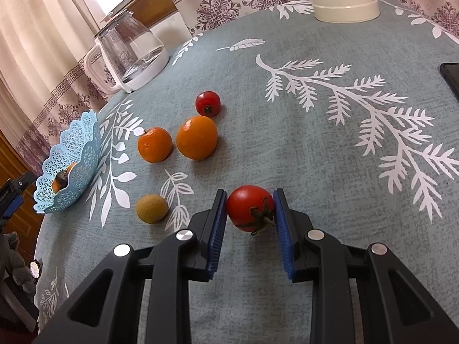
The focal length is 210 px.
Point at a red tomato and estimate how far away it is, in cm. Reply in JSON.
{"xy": [207, 103], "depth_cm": 22.2}
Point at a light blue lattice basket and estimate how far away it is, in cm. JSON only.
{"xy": [79, 142], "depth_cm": 33.2}
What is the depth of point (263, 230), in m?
0.125
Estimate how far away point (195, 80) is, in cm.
31.2
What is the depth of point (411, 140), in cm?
11.9
